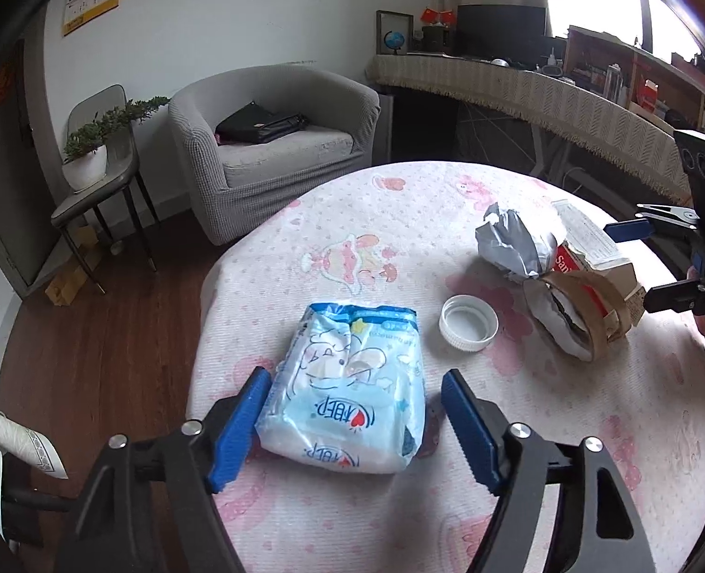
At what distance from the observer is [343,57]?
3.771ft

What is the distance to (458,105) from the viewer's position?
131.2 centimetres

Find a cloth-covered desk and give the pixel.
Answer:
[518, 88]

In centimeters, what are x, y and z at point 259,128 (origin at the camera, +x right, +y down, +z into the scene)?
(-33.8, -57.8, 88.3)

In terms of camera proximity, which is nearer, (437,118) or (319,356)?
(319,356)

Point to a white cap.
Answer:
(469,323)

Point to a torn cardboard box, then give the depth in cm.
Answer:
(593, 277), 11.7 cm

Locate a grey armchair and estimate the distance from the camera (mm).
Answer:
(265, 145), 859 mm

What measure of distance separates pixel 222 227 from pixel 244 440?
894 millimetres

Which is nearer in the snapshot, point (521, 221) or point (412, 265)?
point (521, 221)

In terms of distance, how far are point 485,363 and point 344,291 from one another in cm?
8.6

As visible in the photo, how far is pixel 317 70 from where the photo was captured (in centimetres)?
95.5

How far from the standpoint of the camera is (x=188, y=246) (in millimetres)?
1065

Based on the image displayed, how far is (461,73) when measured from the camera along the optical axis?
81.2 cm

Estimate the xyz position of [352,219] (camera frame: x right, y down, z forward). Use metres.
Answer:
(0.000, -0.052, 0.215)

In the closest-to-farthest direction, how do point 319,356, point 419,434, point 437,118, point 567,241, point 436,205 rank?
point 419,434 → point 319,356 → point 567,241 → point 436,205 → point 437,118

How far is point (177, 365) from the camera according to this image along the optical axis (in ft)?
2.218

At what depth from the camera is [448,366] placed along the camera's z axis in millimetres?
126

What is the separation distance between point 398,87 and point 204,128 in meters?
1.018

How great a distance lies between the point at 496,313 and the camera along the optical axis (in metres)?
0.148

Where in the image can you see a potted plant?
(87, 154)

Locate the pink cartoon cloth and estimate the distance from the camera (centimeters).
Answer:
[564, 431], 9.5 centimeters

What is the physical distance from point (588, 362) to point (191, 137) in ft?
2.828
